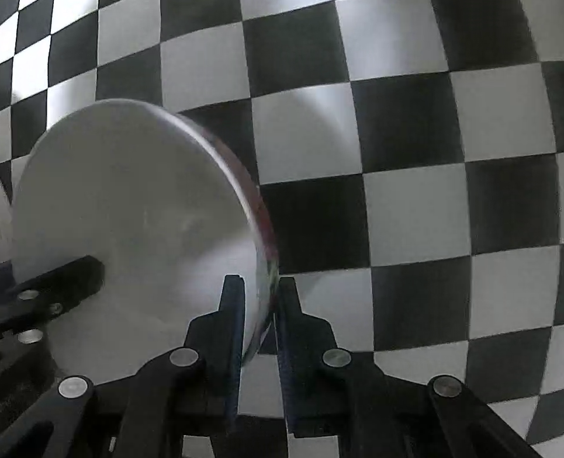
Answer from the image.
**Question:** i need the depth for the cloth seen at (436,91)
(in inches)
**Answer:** 5.3

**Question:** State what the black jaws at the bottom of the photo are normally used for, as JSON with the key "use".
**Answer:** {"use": "gripping and holding objects"}

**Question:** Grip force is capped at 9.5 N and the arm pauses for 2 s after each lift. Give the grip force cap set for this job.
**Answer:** 9.5 N

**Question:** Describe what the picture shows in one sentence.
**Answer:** A black gripper is at a pale round object with a coloured side, above a black and white checkered surface.

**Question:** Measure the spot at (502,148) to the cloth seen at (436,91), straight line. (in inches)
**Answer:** 1.5

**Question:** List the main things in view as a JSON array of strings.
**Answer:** ["black gripper", "pale round object", "checkered surface"]

